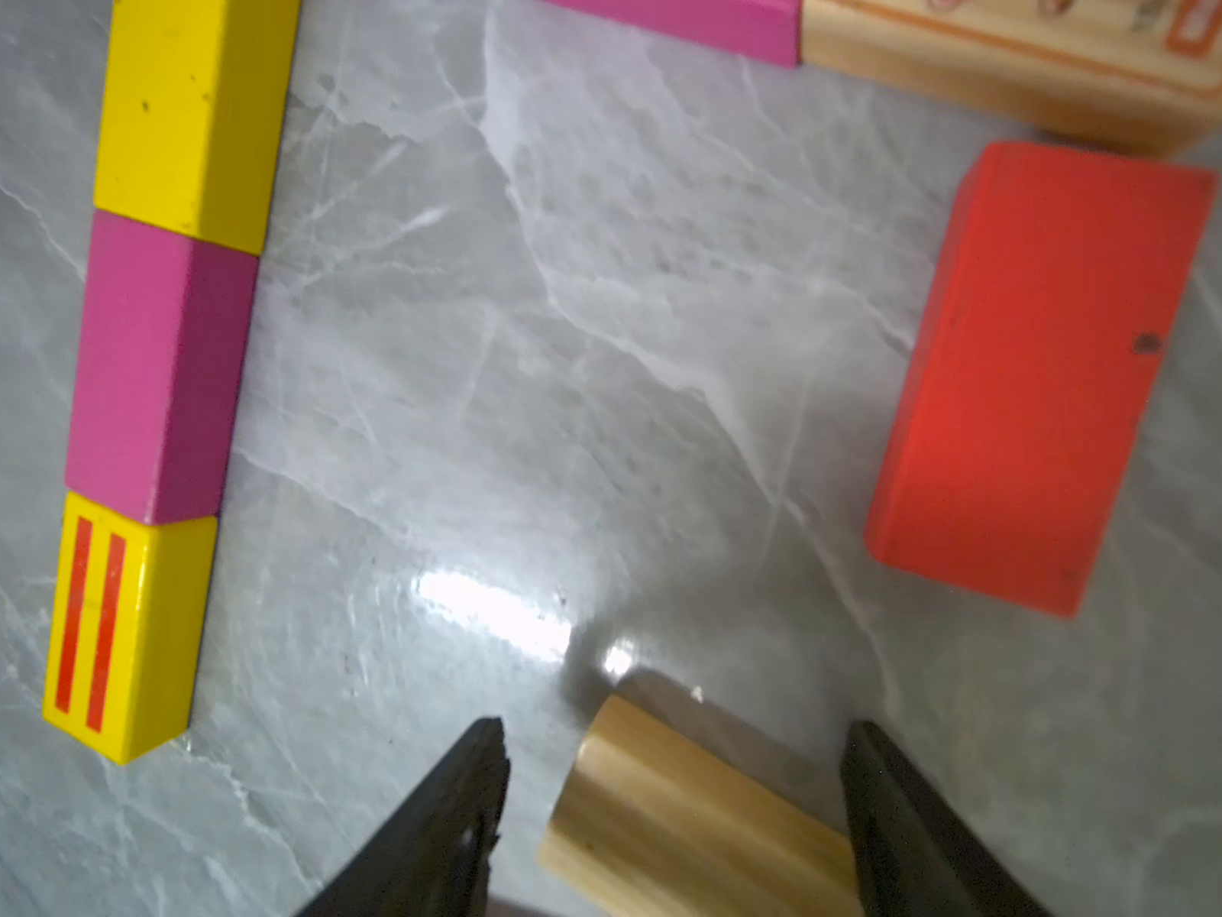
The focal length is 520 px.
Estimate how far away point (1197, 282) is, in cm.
8.2
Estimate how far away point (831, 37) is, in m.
0.082
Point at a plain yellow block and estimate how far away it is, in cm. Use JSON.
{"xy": [193, 110], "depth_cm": 10.4}
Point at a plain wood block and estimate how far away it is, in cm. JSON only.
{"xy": [686, 819], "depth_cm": 9.2}
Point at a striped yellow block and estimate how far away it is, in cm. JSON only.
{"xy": [130, 628], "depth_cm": 11.9}
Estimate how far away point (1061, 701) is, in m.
0.090
